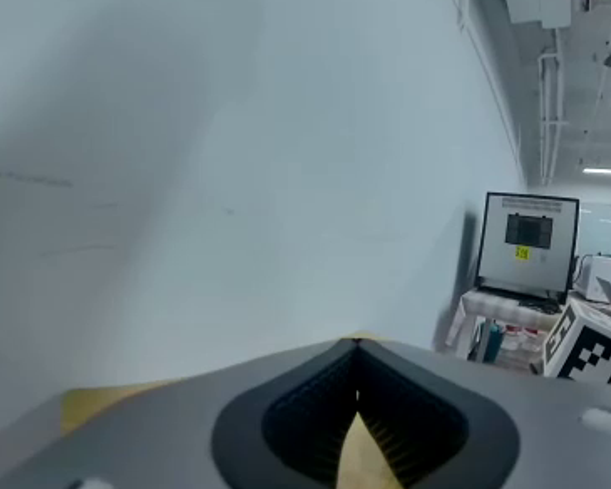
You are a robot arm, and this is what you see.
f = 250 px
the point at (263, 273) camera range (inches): 16.7
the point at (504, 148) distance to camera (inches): 68.8
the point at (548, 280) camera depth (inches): 30.1
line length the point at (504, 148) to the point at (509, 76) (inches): 61.5
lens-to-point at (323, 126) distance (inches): 17.6
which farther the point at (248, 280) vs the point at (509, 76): point at (509, 76)
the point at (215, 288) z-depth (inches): 14.8
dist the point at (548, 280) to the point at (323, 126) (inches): 43.1
